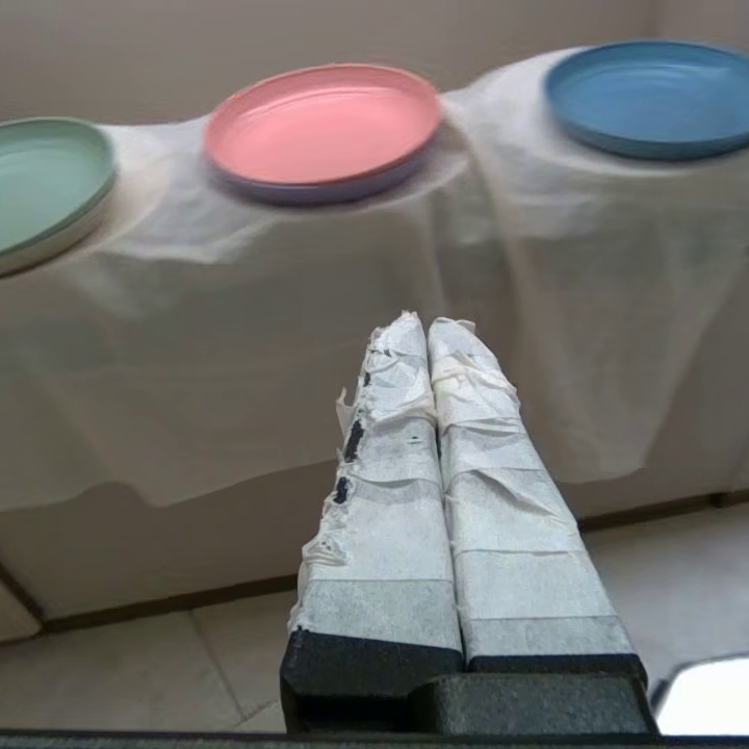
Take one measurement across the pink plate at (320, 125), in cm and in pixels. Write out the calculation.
True span: about 20.1 cm
Endpoints: (204, 144), (440, 106)
Span in the image = sqrt((440 - 204)^2 + (144 - 106)^2) = 239 px
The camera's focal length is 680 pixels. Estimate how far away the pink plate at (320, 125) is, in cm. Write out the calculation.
Distance = focal length * true span / span in the image = 680 * 20.1 / 239 = 57.2 cm
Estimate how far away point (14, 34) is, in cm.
69.3
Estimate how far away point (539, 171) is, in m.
0.538
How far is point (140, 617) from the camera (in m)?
0.824
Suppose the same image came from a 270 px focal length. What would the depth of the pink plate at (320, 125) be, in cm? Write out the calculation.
Distance = focal length * true span / span in the image = 270 * 20.1 / 239 = 22.7 cm
